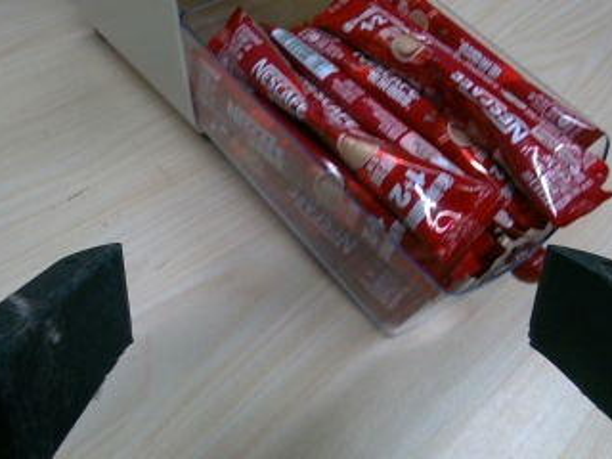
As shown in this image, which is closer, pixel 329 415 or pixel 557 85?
pixel 329 415

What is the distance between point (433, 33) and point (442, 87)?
46mm

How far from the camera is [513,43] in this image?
336mm

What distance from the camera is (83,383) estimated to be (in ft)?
0.228

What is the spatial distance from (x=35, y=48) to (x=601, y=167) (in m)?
0.341

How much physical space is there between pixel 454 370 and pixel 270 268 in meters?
0.095

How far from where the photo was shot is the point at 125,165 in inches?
9.08

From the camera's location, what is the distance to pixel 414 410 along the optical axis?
17.5 cm

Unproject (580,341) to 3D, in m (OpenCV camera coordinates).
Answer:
(0.051, 0.021, 0.078)

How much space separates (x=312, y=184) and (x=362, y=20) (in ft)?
0.297

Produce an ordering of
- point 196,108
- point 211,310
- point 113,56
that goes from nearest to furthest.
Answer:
point 211,310
point 196,108
point 113,56

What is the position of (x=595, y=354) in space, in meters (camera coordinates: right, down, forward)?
(0.052, 0.022, 0.076)

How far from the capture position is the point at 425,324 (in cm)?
19.6

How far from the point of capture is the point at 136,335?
0.591 feet

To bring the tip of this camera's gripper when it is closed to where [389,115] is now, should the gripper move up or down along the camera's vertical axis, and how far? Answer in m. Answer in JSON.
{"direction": "up", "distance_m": 0.057}

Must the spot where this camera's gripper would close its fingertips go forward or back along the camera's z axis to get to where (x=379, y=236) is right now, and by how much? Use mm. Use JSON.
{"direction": "forward", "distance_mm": 35}

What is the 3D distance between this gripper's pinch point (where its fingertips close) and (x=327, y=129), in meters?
0.057

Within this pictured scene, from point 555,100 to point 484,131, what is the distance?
0.049m

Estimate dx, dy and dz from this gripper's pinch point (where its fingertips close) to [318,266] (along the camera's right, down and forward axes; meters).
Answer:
(0.000, 0.011, 0.093)

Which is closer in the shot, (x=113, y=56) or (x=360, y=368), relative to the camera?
(x=360, y=368)

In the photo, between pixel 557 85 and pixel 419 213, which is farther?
pixel 557 85

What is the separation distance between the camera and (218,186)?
0.749ft

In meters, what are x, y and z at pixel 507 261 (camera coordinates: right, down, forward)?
(0.078, 0.012, 0.163)

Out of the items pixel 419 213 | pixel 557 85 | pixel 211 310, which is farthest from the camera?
pixel 557 85

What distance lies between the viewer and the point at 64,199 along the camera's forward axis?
0.703ft

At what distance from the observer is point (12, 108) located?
247 mm

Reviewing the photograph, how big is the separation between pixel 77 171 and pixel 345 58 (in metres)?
0.156
